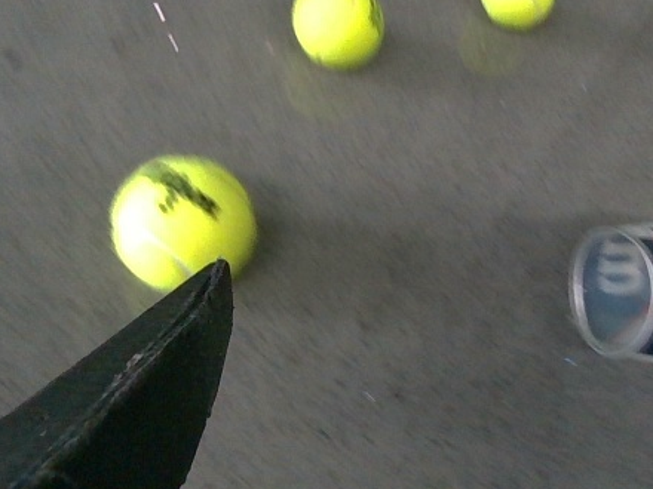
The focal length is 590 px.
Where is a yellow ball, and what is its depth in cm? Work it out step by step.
Location: (183, 214)
Endpoints: (113, 236), (250, 203)
Apparent size = √((250 - 113)² + (236 - 203)²) = 141 px
True size ≈ 6.6 cm
Distance = focal length · true size / apparent size = 590 · 6.6 / 141 = 27.6 cm
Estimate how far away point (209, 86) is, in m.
0.413
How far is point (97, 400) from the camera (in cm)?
6.7
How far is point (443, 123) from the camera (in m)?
0.459
